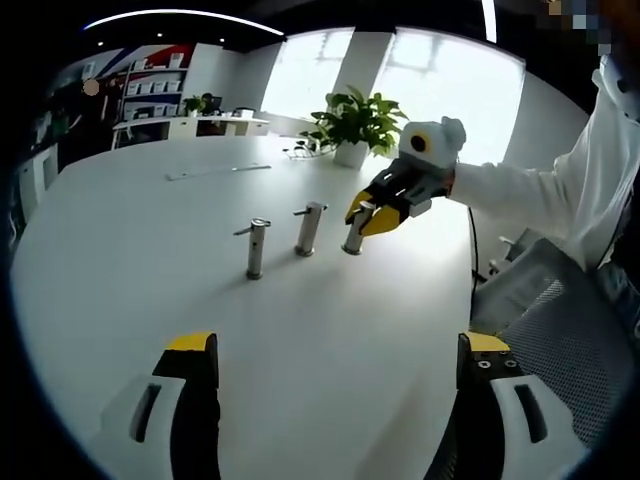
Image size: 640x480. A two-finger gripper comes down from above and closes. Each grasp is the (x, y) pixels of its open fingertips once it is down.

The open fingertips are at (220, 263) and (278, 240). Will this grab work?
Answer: Yes

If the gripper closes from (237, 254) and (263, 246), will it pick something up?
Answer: No

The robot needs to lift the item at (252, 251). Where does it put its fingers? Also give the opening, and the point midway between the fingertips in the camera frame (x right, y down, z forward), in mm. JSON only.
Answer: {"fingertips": [[235, 240], [278, 261]], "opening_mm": 52, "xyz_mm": [-74, 6, 192]}

